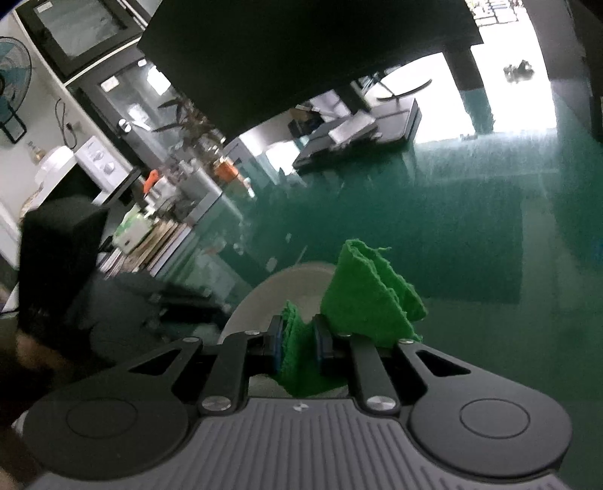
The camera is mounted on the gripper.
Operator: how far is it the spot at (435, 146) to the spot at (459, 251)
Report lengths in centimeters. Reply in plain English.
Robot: My estimate is 17.9cm.
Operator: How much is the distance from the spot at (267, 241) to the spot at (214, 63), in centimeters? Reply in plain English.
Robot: Looks like 34.1cm.
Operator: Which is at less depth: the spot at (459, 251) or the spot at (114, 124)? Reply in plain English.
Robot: It's the spot at (459, 251).
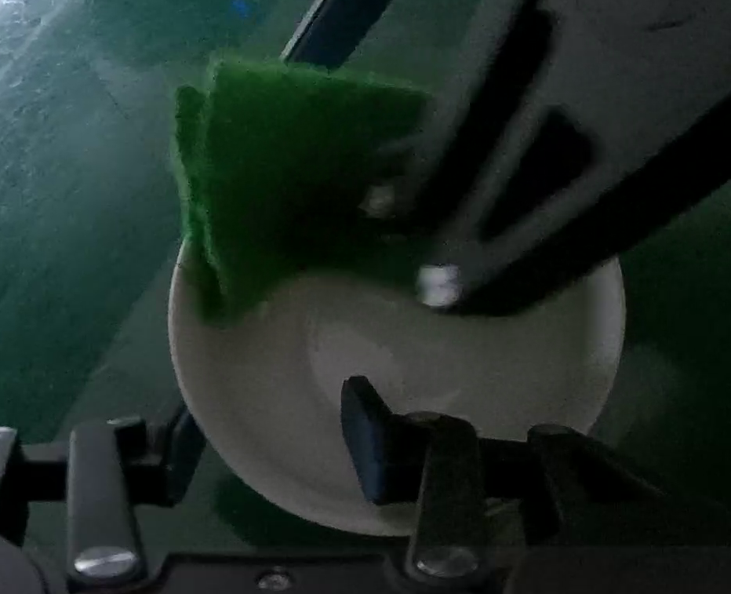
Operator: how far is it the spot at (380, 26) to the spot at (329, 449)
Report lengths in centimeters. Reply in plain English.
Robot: My estimate is 17.9cm.
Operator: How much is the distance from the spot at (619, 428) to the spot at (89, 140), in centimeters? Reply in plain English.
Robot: Looks like 23.3cm.
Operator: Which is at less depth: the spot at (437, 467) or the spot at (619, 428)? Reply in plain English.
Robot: It's the spot at (437, 467).
